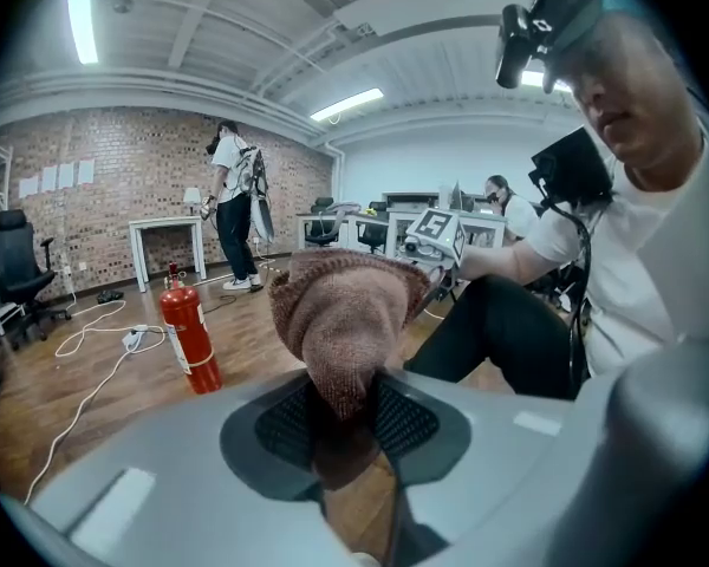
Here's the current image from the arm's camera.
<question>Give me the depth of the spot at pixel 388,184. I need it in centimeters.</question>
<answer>~301.2 cm.</answer>
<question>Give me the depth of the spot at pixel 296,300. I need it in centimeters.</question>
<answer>~8.4 cm.</answer>
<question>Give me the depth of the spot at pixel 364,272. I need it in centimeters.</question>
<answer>~8.8 cm.</answer>
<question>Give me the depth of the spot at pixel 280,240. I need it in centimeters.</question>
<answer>~299.6 cm.</answer>
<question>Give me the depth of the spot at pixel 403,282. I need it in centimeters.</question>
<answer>~10.1 cm.</answer>
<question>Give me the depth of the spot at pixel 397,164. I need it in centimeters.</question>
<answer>~280.3 cm.</answer>
